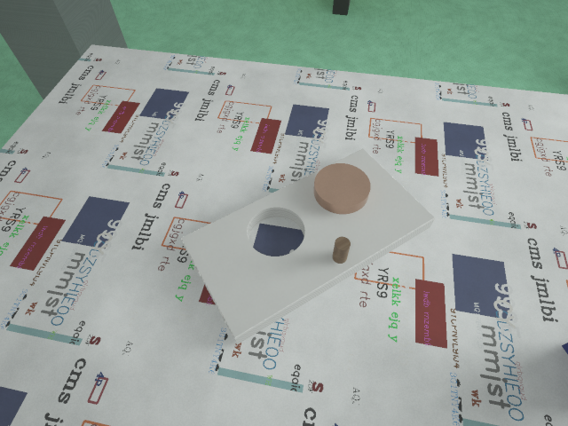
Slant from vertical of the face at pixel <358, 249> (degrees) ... 90
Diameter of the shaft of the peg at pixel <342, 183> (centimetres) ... 4.6
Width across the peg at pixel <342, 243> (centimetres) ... 1.1
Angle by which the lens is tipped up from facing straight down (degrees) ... 35
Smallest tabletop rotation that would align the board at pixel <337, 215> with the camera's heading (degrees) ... 59
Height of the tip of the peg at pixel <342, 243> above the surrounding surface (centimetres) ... 2.0
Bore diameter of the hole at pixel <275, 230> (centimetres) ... 4.6
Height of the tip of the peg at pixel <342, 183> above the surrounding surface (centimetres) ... 1.1
